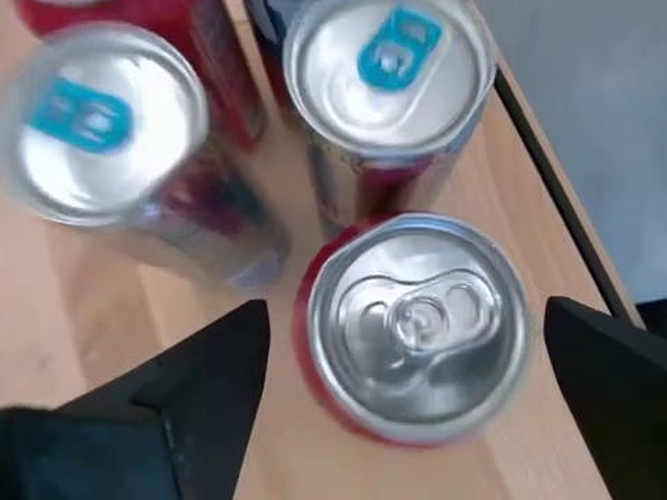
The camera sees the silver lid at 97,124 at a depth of 10.3 centimeters.
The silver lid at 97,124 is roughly 4.9 centimeters across.
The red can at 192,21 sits 15.0 centimeters from the camera.
